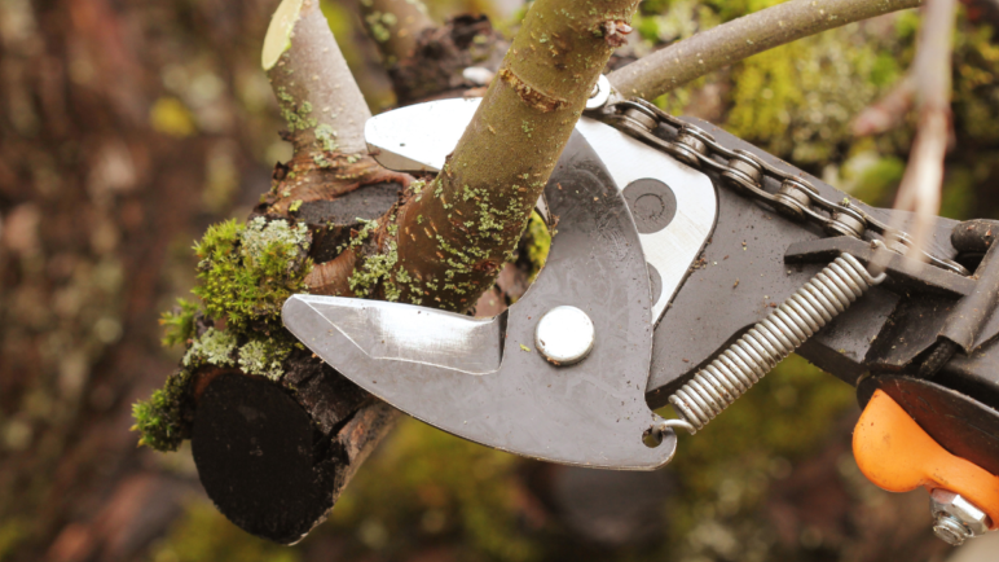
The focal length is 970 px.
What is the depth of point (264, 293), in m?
0.229
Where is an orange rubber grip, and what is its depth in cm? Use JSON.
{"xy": [923, 460], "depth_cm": 22.0}
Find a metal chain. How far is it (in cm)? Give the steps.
Location: (755, 175)
Edges: (588, 112), (966, 273)
Size in pixels = sqrt((966 - 588)**2 + (273 - 112)**2) = 411 px
Real size ~ 9.8 cm
Depth = focal length * real size / size in pixels = 970 * 9.8 / 411 = 23.1 cm
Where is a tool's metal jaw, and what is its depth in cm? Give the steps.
Location: (554, 325)
Edges: (387, 400), (713, 209)
Size in pixels = sqrt((713 - 387)**2 + (400 - 209)**2) = 378 px
Real size ~ 8.3 cm
Depth = focal length * real size / size in pixels = 970 * 8.3 / 378 = 21.3 cm
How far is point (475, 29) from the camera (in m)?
0.309
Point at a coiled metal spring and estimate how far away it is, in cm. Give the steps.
Location: (771, 341)
Edges: (660, 426), (865, 267)
Size in pixels = sqrt((865 - 660)**2 + (426 - 267)**2) = 259 px
Real size ~ 5.7 cm
Depth = focal length * real size / size in pixels = 970 * 5.7 / 259 = 21.3 cm
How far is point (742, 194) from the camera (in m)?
0.233
